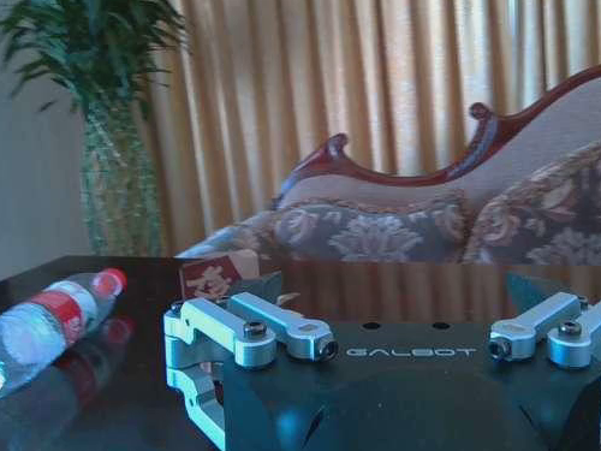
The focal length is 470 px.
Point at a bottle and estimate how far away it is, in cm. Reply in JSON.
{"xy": [47, 330], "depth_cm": 44.2}
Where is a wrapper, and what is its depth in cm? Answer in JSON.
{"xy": [224, 273], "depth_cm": 43.4}
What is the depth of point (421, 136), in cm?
233.2
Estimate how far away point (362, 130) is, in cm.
242.7
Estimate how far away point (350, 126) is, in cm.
242.3
